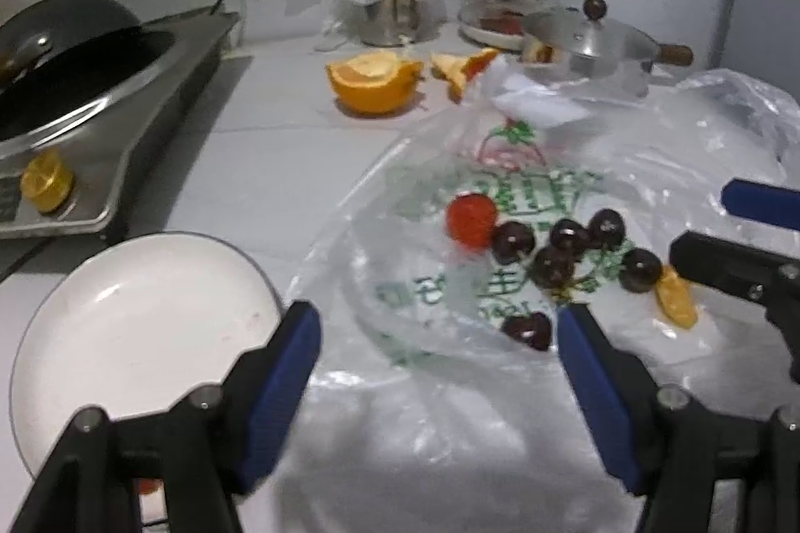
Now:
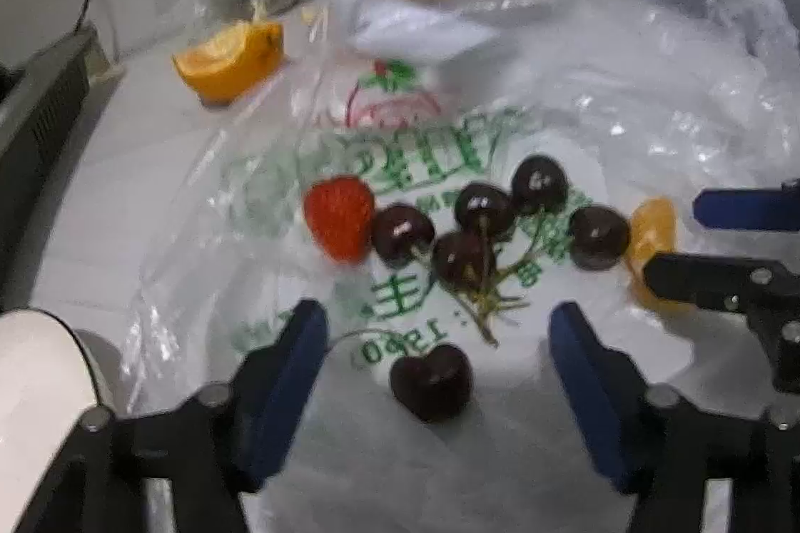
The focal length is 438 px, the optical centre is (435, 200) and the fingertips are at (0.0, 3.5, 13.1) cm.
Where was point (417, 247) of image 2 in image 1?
[523, 253]
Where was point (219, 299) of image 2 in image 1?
[369, 261]
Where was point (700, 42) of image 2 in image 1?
[739, 146]
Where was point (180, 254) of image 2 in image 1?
[344, 225]
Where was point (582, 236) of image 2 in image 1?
[631, 266]
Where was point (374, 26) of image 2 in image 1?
[512, 93]
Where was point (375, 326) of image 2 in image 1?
[486, 299]
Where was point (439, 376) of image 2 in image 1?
[532, 332]
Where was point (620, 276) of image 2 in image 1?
[650, 298]
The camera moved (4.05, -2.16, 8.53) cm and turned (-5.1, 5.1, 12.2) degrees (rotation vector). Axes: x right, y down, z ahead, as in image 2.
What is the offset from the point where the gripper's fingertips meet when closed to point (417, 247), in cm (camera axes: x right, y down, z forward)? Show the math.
In image 1: (523, 253)
Lens distortion: small
Without the rotation = (523, 253) rotated by (5.1, -5.1, -12.2) degrees = (488, 198)
Parallax in x = 488 - 417 = 71 px
Pixels from centre = 488 - 435 = 53 px
Depth = (focal length * move right - pixels from centre * move ahead) / parallax = (438 * 4.05 - 53 * 8.53) / 71 = (1773.9 - 452.09) / 71 = 1321.81 / 71 = 18.6 cm
Right of the camera = (x - centre x) * depth / focal length = (417 - 435) * 18.6 / 438 = -0.8 cm
Down from the camera = (y - centre y) * depth / focal length = (247 - 200) * 18.6 / 438 = 2.0 cm
From the fingertips = (right, down, depth) - fingertips = (-0.8, 2.0, 18.6) - (0.0, 3.5, 13.1) = (-0.8, -1.5, 5.5) cm
Between the fingers? no
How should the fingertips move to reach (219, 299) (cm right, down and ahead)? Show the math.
In image 1: (369, 261)
Lens distortion: too large to triangulate
Estimated depth ~ 18.1 cm
Right of the camera ~ -10.0 cm
Down from the camera ~ 4.5 cm
From the fingertips = (right, down, depth) - fingertips = (-10.0, 4.5, 18.1) - (0.0, 3.5, 13.1) = (-10.0, 1.0, 5.0) cm
Between the fingers? no
